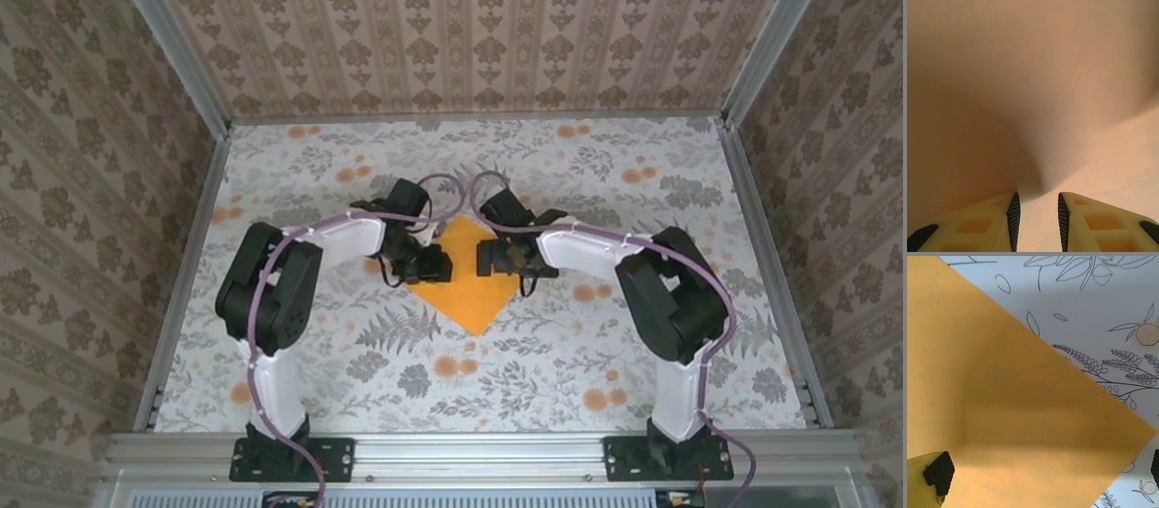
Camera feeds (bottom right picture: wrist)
Say the move that gets the fingers lined up with the sheet near 1001,429. Left 2.6 cm / up 0.5 cm.
Looking down the gripper's axis, how far ahead of the tips is the sheet near 1001,429? 1.6 cm.
